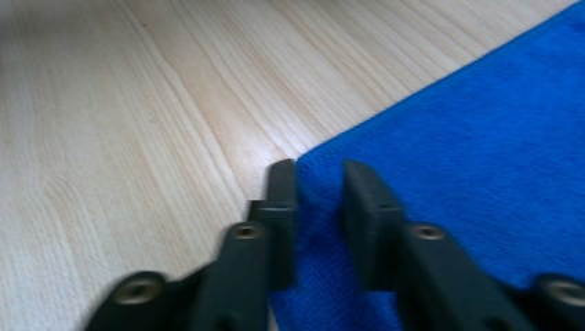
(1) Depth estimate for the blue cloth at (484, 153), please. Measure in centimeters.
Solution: 12.6 cm
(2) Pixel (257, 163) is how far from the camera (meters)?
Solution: 0.123 m
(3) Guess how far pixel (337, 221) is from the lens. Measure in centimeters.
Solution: 9.5 cm
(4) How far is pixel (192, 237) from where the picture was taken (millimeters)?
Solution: 109 mm
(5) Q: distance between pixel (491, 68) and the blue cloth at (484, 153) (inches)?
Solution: 2.1 in
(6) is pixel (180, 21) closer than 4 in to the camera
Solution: no
